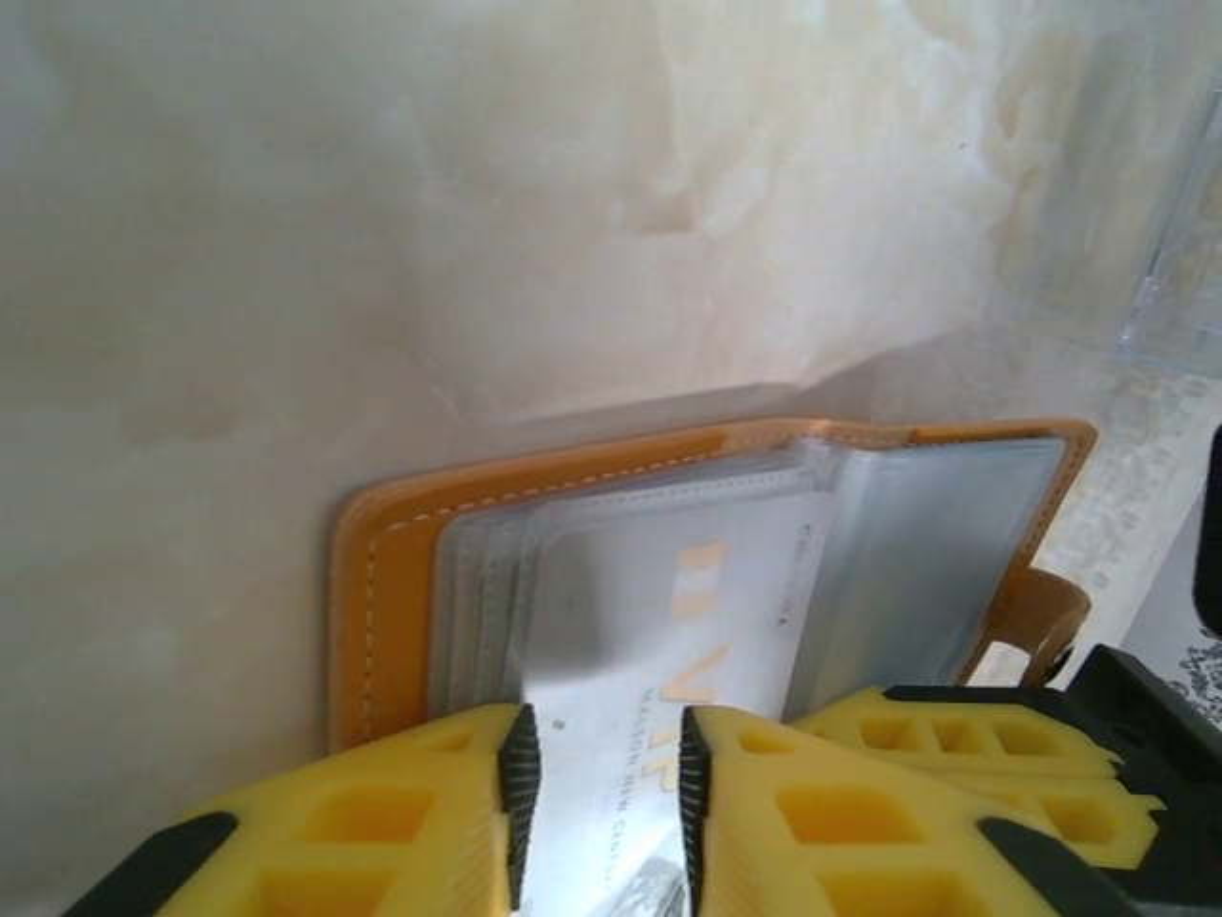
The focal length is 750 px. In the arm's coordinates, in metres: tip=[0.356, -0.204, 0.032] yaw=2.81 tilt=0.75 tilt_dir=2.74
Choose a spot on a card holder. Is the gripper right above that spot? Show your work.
Card holder: pixel (363, 575)
Going straight down, the gripper lands at: (574, 712)
Gap right in the picture ≈ -0.020 m
Gap up in the picture ≈ 0.028 m
Picture right, in the arm's axes = (cos(yaw), sin(yaw)) = (cos(2.81), sin(2.81)) = (-0.946, 0.326)
Picture up, in the arm's axes = (-sin(yaw), cos(yaw)) = (-0.326, -0.946)
Move = gap right × picture right + gap up × picture up = -0.020 × (-0.946, 0.326) + 0.028 × (-0.326, -0.946) = (0.010, -0.033) m
Target = tip + move = (0.356, -0.204) + (0.010, -0.033) = (0.366, -0.237) m
Distance to move = √(0.010² + (-0.033)²) = 0.034 m
Lined up (within 0.02 m)? 0.034 ≥ 0.02, so no
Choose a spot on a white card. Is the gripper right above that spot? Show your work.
White card: pixel (650, 633)
Going straight down, the gripper lands at: (574, 712)
Gap right in the picture ≈ 0.012 m
Gap up in the picture ≈ 0.007 m
Picture right, in the arm's axes = (cos(yaw), sin(yaw)) = (cos(2.81), sin(2.81)) = (-0.946, 0.326)
Picture up, in the arm's axes = (-sin(yaw), cos(yaw)) = (-0.326, -0.946)
Move = gap right × picture right + gap up × picture up = 0.012 × (-0.946, 0.326) + 0.007 × (-0.326, -0.946) = (-0.014, -0.003) m
Target = tip + move = (0.356, -0.204) + (-0.014, -0.003) = (0.342, -0.207) m
Distance to move = √((-0.014)² + (-0.003)²) = 0.014 m
Lined up (within 0.02 m)? 0.014 < 0.02, so yes
